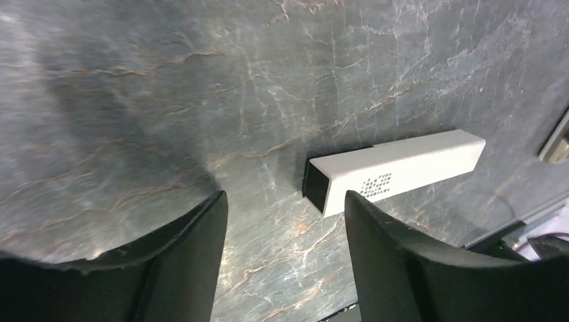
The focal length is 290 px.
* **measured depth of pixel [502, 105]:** 0.26 m.
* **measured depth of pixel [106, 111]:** 0.11 m.
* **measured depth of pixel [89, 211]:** 0.12 m.
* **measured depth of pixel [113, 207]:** 0.13 m.
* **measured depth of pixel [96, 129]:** 0.11 m.
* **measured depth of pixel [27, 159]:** 0.10 m.
